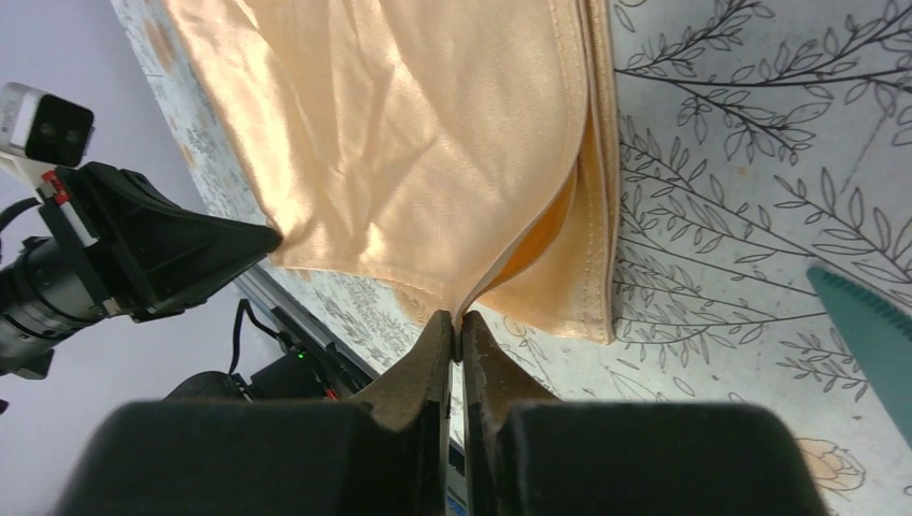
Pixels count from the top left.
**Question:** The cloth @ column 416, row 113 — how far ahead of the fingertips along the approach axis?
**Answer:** Approximately 71 millimeters

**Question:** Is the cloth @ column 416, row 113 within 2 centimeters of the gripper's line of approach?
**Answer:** No

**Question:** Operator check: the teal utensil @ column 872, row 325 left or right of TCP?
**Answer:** Right

